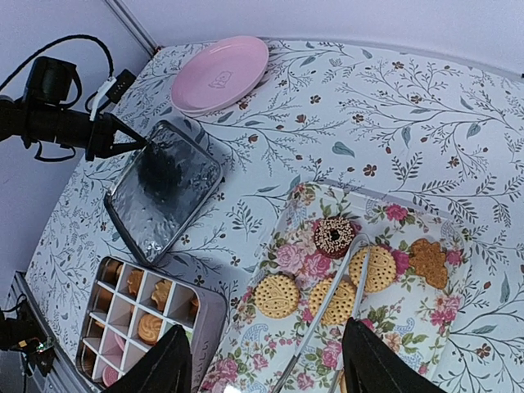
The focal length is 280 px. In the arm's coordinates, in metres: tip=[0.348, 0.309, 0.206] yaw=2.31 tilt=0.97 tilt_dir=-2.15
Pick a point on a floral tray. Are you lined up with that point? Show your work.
Floral tray: at (412, 314)
Where the gripper would land if lowered straight down: (332, 328)
Gap right in the image: about 0.082 m
Gap up in the image: about 0.004 m
Image right, in the arm's axes = (cos(yaw), sin(yaw)) = (cos(2.31), sin(2.31)) = (-0.674, 0.739)
Image up, in the arm's axes = (-sin(yaw), cos(yaw)) = (-0.739, -0.674)
Move = gap right * image right + gap up * image up = 0.082 * (-0.674, 0.739) + 0.004 * (-0.739, -0.674) = (-0.058, 0.058) m
New position = tip + move = (0.348, 0.309) + (-0.058, 0.058) = (0.290, 0.367) m
Length of the move = sqrt((-0.058)^2 + 0.058^2) = 0.082 m
Lined up (within 0.02 m)? 0.082 >= 0.02, so no
